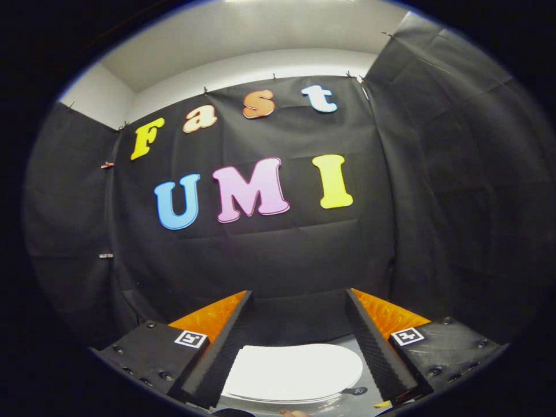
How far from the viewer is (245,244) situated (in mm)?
857

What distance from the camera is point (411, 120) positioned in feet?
2.150

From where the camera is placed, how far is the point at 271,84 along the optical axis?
1128 millimetres

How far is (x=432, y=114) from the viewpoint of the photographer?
514 millimetres

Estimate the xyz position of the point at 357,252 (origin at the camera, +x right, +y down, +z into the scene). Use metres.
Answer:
(0.369, 0.237, 0.809)

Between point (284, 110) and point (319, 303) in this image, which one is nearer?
point (319, 303)

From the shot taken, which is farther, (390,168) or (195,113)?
(195,113)

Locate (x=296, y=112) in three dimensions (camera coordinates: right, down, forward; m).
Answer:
(0.096, -0.671, 1.018)

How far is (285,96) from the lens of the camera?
1.071 m

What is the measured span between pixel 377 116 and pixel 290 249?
102.5 centimetres

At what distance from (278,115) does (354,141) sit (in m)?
0.484

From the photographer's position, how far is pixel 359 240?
81.3cm

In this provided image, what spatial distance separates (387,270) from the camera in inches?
31.58

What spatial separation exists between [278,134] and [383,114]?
0.639 meters

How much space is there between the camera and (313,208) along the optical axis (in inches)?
33.59

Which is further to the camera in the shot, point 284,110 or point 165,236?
point 284,110

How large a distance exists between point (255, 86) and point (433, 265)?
1686mm
